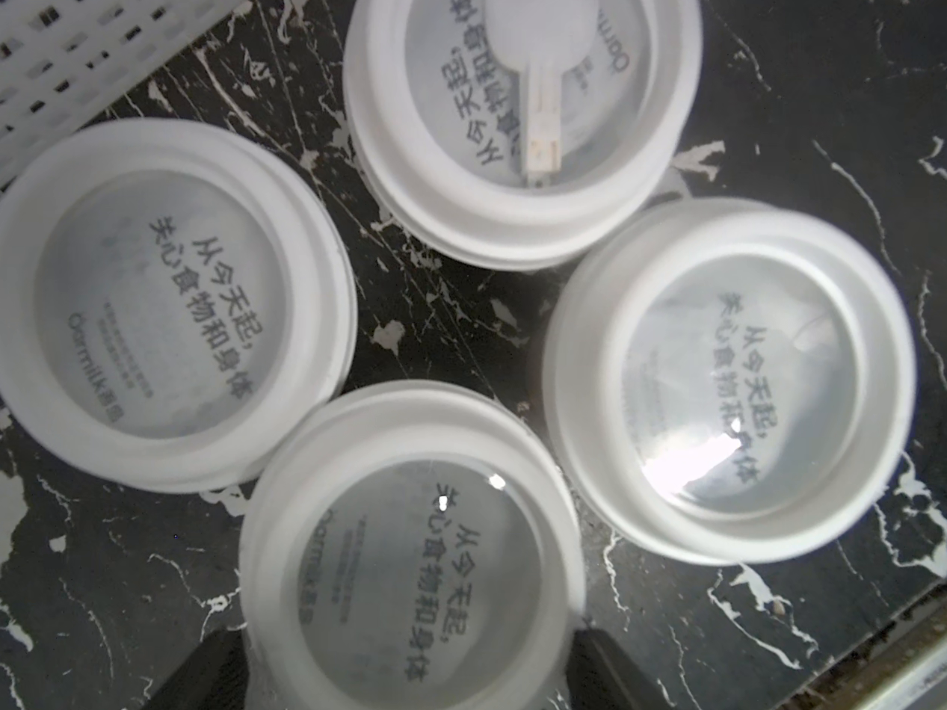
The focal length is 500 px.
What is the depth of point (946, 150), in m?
0.172
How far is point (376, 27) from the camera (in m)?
0.093
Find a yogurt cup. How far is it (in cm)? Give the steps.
Position in the image: (164, 288)
Edge pixels: (31, 434), (290, 170)
Size in pixels = √((290 − 31)² + (434 − 170)²) = 370 px
Actual size ≈ 7.4 cm
Depth = focal length × actual size ÷ size in pixels = 500 × 7.4 ÷ 370 = 10.0 cm
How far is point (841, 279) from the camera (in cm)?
9.7
